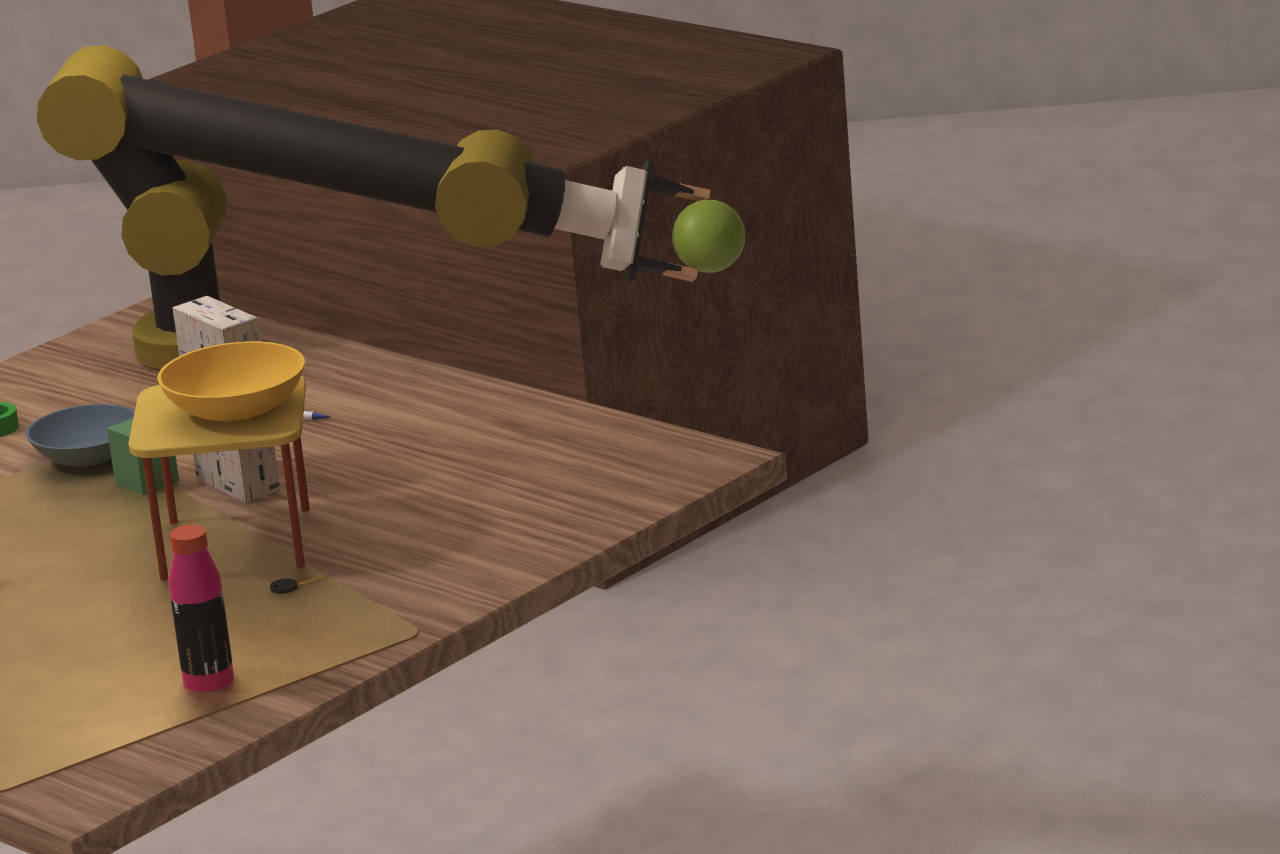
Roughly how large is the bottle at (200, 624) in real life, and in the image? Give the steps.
Physical size ≈ 14.2 cm
Edge pixels: (186, 525), (210, 690)
Size in pixels = sqrt((210 - 186)^2 + (690 - 525)^2) = 167 px
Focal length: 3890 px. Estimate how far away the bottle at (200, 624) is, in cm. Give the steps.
Distance = focal length * physical size / size in pixels = 3890 * 14.2 / 167 = 330.8 cm
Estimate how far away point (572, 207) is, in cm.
380.9
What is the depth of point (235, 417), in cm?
340.3
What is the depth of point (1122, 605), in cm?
497.0
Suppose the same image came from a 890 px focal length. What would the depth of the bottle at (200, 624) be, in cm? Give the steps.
Distance = focal length * physical size / size in pixels = 890 * 14.2 / 167 = 75.7 cm
